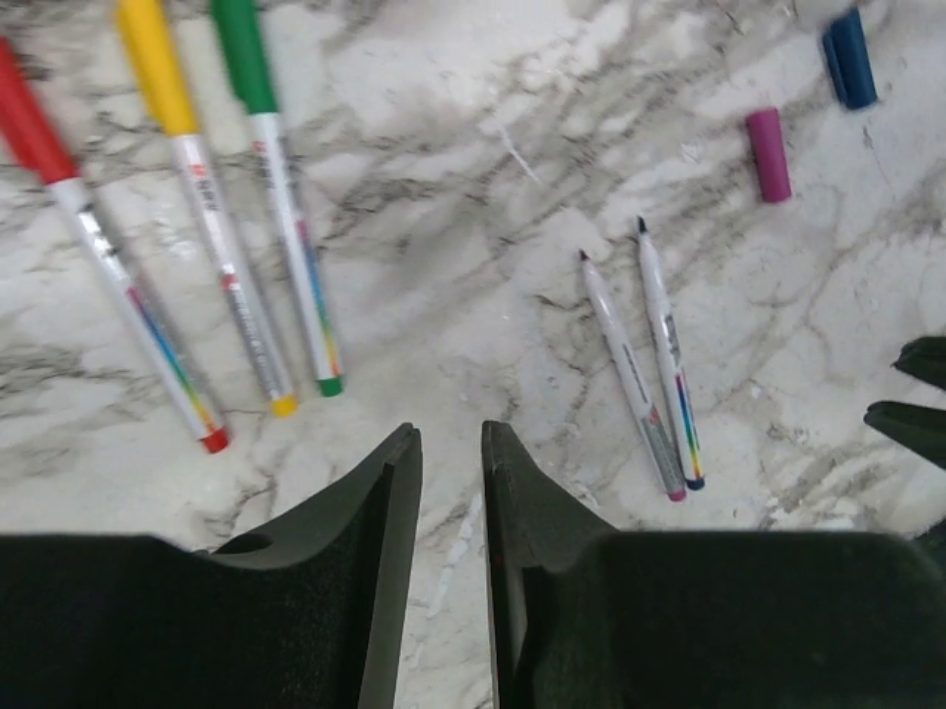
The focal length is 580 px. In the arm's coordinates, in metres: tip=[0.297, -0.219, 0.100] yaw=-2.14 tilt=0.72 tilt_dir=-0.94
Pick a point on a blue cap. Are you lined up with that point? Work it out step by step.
Blue cap: at (846, 45)
Where the gripper would land if it went straight down: (392, 365)
Gap right in the image ≈ 0.198 m
Gap up in the image ≈ 0.132 m
Image right, in the arm's axes = (cos(yaw), sin(yaw)) = (cos(-2.14), sin(-2.14)) = (-0.539, -0.842)
Image up, in the arm's axes = (-sin(yaw), cos(yaw)) = (0.842, -0.539)
Move = gap right × image right + gap up × image up = 0.198 × (-0.539, -0.842) + 0.132 × (0.842, -0.539) = (0.004, -0.238) m
Target = tip + move = (0.297, -0.219) + (0.004, -0.238) = (0.301, -0.457) m
Distance to move = √(0.004² + (-0.238)²) = 0.238 m
Lined up (within 0.02 m)? 0.238 ≥ 0.02, so no
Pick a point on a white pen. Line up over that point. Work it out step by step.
White pen: at (645, 412)
Where the gripper would land if it went straight down: (392, 365)
Gap right in the image ≈ 0.113 m
Gap up in the image ≈ -0.028 m
Image right, in the arm's axes = (cos(yaw), sin(yaw)) = (cos(-2.14), sin(-2.14)) = (-0.539, -0.842)
Image up, in the arm's axes = (-sin(yaw), cos(yaw)) = (0.842, -0.539)
Move = gap right × image right + gap up × image up = 0.113 × (-0.539, -0.842) + (-0.028) × (0.842, -0.539) = (-0.084, -0.080) m
Target = tip + move = (0.297, -0.219) + (-0.084, -0.080) = (0.213, -0.299) m
Distance to move = √((-0.084)² + (-0.080)²) = 0.116 m
Lined up to begin with (within 0.02 m)? 0.116 ≥ 0.02, so no
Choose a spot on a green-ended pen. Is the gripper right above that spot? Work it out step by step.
Green-ended pen: at (254, 62)
Where the gripper would land if it went straight down: (392, 365)
Gap right in the image ≈ -0.044 m
Gap up in the image ≈ 0.104 m
Image right, in the arm's axes = (cos(yaw), sin(yaw)) = (cos(-2.14), sin(-2.14)) = (-0.539, -0.842)
Image up, in the arm's axes = (-sin(yaw), cos(yaw)) = (0.842, -0.539)
Move = gap right × image right + gap up × image up = -0.044 × (-0.539, -0.842) + 0.104 × (0.842, -0.539) = (0.111, -0.019) m
Target = tip + move = (0.297, -0.219) + (0.111, -0.019) = (0.408, -0.238) m
Distance to move = √(0.111² + (-0.019)²) = 0.113 m
Lined up (within 0.02 m)? 0.113 ≥ 0.02, so no
